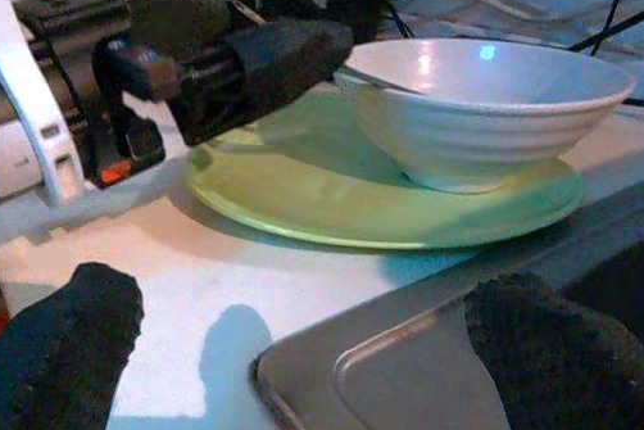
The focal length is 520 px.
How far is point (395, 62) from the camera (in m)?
0.336
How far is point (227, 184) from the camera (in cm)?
29.6
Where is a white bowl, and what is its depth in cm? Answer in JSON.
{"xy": [498, 107], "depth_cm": 22.2}
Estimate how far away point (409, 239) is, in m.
0.239
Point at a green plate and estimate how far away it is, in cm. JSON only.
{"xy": [298, 173], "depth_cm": 31.9}
